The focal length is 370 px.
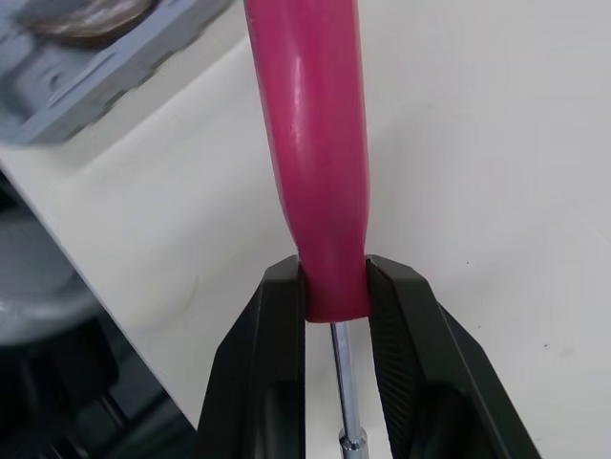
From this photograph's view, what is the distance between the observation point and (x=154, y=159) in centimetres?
15.6

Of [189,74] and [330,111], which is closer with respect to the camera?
[330,111]

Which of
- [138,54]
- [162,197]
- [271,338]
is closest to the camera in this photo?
[271,338]

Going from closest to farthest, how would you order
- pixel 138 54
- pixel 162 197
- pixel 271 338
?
1. pixel 271 338
2. pixel 138 54
3. pixel 162 197

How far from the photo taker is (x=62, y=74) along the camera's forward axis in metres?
0.150

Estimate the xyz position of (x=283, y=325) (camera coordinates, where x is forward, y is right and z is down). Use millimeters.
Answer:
(67, -4, 17)

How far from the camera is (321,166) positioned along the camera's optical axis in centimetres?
7.7

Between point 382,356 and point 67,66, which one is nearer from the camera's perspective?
point 382,356

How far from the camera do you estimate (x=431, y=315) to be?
68mm

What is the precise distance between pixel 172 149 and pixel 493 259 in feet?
0.445

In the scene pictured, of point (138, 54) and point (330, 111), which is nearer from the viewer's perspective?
point (330, 111)

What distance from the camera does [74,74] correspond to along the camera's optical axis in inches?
5.90

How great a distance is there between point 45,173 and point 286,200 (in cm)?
13.7

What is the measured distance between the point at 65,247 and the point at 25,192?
0.097ft

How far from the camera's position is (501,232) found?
5.56 inches

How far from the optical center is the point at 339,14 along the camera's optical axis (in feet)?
0.238

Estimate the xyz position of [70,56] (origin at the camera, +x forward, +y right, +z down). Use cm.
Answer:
(14.9, -9.5, -7.1)

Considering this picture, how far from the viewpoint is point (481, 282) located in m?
0.144

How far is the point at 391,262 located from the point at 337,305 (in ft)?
0.055

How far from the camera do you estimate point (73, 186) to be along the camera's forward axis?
161mm

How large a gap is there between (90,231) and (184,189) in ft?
0.157

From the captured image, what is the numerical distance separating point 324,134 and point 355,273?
0.106 feet

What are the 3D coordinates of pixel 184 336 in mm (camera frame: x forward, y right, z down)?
(163, -53, 45)
